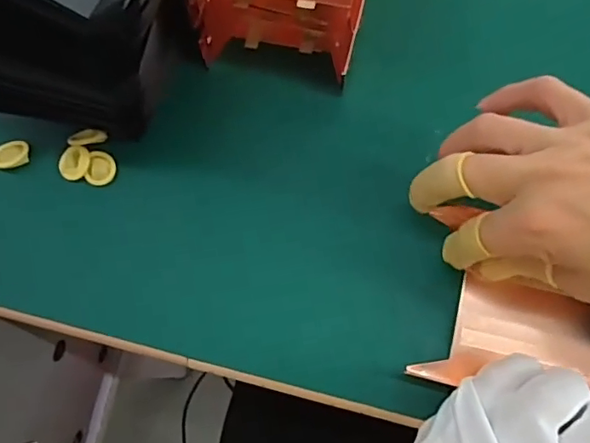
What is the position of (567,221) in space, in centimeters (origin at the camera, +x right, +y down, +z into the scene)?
(10.0, 0.0, 19.7)

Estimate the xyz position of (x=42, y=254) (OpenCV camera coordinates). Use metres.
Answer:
(-0.140, 0.018, 0.296)

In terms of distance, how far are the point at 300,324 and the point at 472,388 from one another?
115 mm

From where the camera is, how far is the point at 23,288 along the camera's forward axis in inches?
11.57

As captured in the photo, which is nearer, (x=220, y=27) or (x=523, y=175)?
(x=523, y=175)

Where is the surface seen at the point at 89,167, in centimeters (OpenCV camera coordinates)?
(-11.5, -3.0, 30.1)

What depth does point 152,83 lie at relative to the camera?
0.866 feet

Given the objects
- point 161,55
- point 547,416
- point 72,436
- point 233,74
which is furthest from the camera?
point 72,436

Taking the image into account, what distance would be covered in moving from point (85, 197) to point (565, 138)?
0.244 meters

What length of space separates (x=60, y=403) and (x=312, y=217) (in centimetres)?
23.3

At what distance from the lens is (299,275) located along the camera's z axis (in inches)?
12.97

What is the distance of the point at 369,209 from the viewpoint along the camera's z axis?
332mm

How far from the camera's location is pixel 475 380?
0.772 ft

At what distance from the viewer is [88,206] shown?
0.997 ft

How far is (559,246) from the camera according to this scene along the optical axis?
201 mm

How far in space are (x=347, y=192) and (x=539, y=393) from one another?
0.161m

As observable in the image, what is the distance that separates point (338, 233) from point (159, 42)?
15.1cm

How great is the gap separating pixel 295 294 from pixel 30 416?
194 millimetres

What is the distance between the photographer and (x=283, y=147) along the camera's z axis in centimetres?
33.3

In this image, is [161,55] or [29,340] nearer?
[161,55]

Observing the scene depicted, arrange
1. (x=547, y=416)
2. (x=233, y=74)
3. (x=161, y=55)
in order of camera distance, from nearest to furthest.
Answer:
(x=547, y=416) < (x=161, y=55) < (x=233, y=74)

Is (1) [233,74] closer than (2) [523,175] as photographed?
No

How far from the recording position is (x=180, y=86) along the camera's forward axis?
1.050 feet
